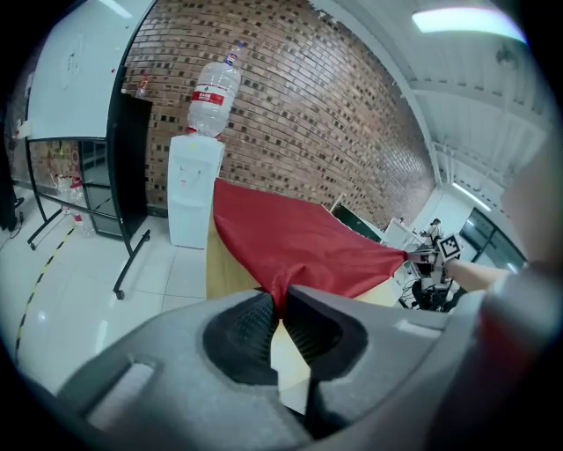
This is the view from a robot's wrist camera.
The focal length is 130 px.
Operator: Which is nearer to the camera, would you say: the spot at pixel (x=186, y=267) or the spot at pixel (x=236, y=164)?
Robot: The spot at pixel (x=186, y=267), I think.
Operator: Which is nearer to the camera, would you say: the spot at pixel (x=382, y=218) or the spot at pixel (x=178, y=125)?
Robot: The spot at pixel (x=178, y=125), I think.
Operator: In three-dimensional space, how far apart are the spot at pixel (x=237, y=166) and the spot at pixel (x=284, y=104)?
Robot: Best guess: 66.4 cm.
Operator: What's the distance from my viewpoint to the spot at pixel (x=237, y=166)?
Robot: 109.4 cm.
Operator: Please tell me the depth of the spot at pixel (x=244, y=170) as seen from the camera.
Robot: The depth is 114.0 cm.
